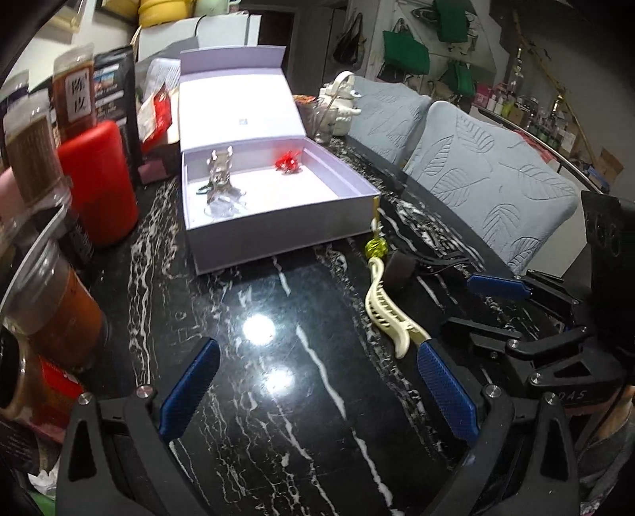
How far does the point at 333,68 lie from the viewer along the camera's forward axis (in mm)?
2170

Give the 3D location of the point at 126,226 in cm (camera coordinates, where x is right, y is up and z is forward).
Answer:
(-25.2, 5.6, 24.7)

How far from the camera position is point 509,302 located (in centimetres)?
26.2

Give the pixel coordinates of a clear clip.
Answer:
(224, 205)

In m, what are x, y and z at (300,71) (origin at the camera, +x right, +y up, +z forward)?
(-0.223, 2.826, 2.649)

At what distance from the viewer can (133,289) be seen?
20.5 cm

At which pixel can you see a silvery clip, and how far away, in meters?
(220, 167), 0.284 meters

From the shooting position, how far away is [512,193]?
38.4 cm

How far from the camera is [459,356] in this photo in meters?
0.20

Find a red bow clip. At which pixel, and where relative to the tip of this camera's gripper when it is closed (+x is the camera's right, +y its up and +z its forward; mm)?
(289,163), offset (-47, 217, 263)

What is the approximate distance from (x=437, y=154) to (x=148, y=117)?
0.64m

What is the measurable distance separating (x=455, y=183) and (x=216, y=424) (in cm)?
61.8

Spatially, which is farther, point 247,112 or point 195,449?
point 247,112

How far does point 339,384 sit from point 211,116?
17.26 inches

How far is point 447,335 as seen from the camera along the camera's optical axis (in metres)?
0.13

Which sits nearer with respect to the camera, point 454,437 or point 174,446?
point 174,446

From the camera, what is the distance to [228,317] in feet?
0.67

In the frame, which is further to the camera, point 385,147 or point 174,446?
point 385,147

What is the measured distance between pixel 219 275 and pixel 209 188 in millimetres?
172

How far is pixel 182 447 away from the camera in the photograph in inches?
4.75
